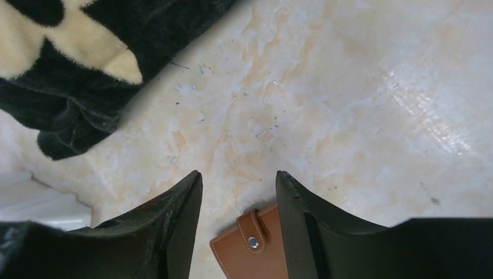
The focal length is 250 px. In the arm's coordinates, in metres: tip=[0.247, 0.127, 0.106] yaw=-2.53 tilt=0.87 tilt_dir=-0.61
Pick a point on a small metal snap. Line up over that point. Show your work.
Small metal snap: at (252, 239)
Going straight down, the gripper lands at: (279, 157)
Gap right in the image ≈ -0.020 m
Gap up in the image ≈ -0.077 m
Image right, in the arm's axes = (cos(yaw), sin(yaw)) = (cos(-2.53), sin(-2.53)) = (-0.819, -0.574)
Image up, in the arm's axes = (-sin(yaw), cos(yaw)) = (0.574, -0.819)
Move = gap right × image right + gap up × image up = -0.020 × (-0.819, -0.574) + (-0.077) × (0.574, -0.819) = (-0.028, 0.075) m
Target = tip + move = (0.247, 0.127) + (-0.028, 0.075) = (0.219, 0.202) m
Distance to move = √((-0.028)² + 0.075²) = 0.080 m
Lined up before the move (within 0.02 m)? 0.080 ≥ 0.02, so no
